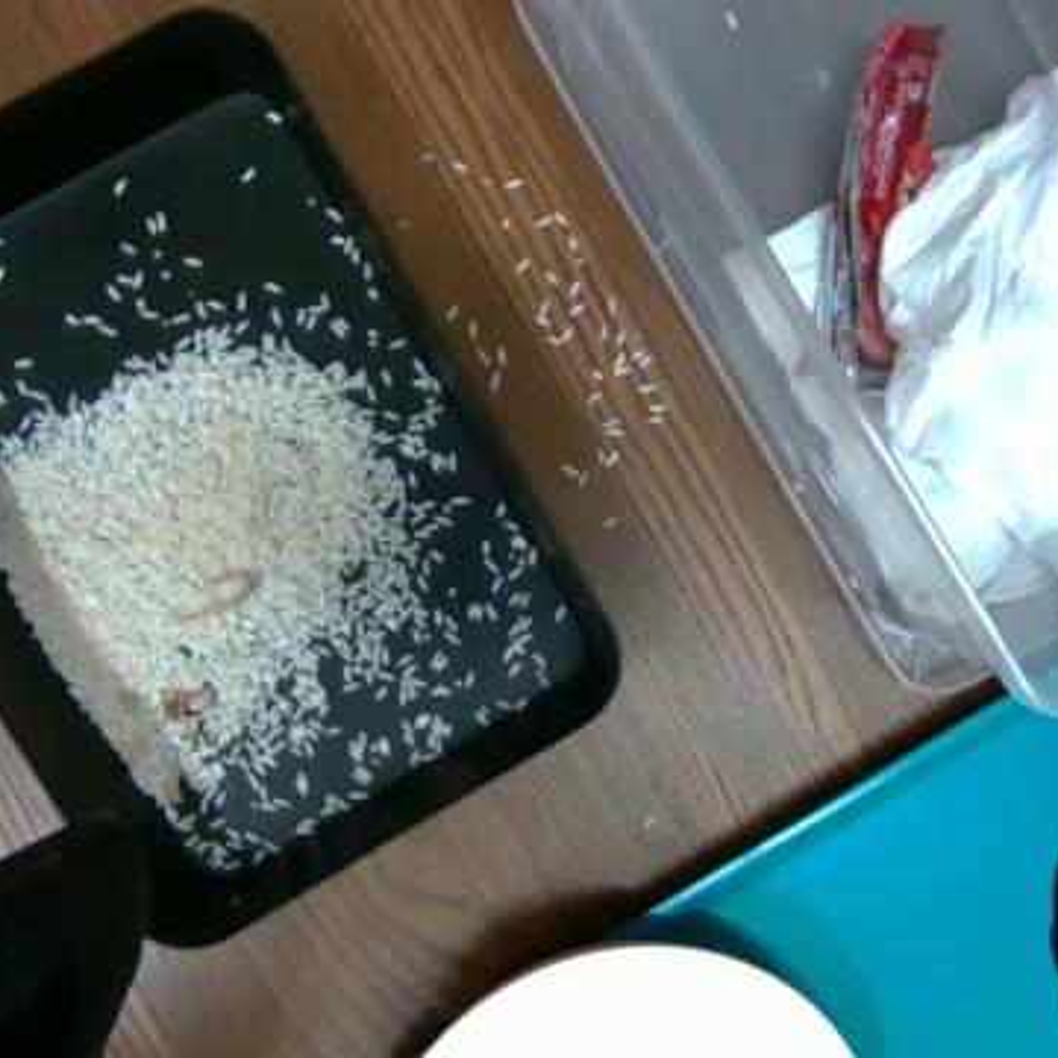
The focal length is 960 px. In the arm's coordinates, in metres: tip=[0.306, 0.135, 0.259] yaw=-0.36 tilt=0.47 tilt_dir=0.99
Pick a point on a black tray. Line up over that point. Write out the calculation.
Black tray: at (186, 89)
Spot straight below the gripper: (525, 625)
Offset right in the image ≈ -0.123 m
Offset up in the image ≈ 0.192 m
Image right, in the arm's axes = (cos(yaw), sin(yaw)) = (cos(-0.36), sin(-0.36)) = (0.936, -0.352)
Image up, in the arm's axes = (-sin(yaw), cos(yaw)) = (0.352, 0.936)
Move = offset right * image right + offset up * image up = -0.123 * (0.936, -0.352) + 0.192 * (0.352, 0.936) = (-0.048, 0.223) m
New position = tip + move = (0.306, 0.135) + (-0.048, 0.223) = (0.258, 0.358) m
Distance to move = sqrt((-0.048)^2 + 0.223^2) = 0.228 m
Lined up already (within 0.02 m)? 0.228 >= 0.02, so no
